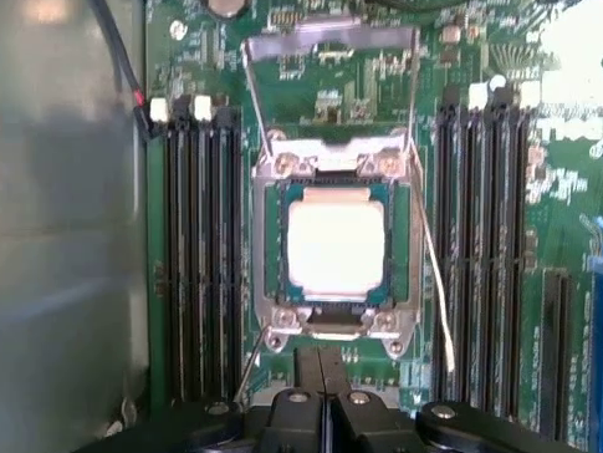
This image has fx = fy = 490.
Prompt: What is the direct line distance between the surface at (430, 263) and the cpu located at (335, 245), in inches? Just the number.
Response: 1.7

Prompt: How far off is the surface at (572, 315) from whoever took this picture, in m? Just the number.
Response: 0.217

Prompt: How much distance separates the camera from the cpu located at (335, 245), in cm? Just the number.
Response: 22.0

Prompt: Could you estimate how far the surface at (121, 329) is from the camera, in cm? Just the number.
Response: 22.2

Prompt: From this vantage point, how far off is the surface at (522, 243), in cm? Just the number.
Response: 21.7

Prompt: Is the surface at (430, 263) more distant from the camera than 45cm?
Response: No

